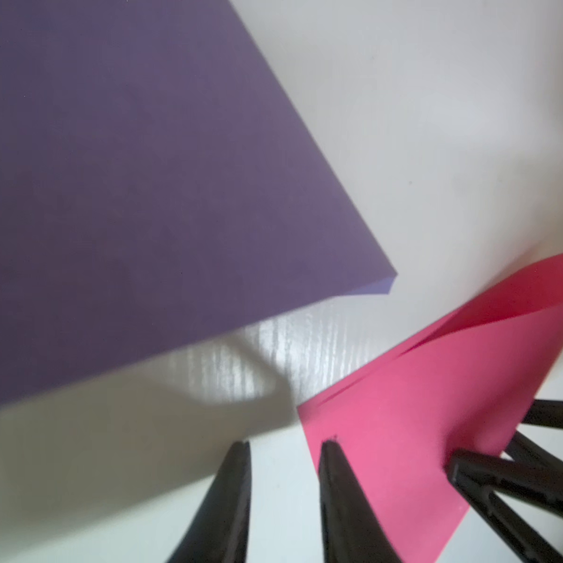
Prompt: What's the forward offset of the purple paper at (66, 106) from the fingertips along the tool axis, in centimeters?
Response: 0.6 centimeters

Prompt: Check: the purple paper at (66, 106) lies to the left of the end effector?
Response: Yes

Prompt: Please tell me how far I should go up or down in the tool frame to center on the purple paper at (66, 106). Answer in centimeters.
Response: Up by 8.9 centimeters

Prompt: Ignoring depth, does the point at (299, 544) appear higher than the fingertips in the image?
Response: No

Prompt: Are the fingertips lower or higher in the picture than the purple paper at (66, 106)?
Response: Lower

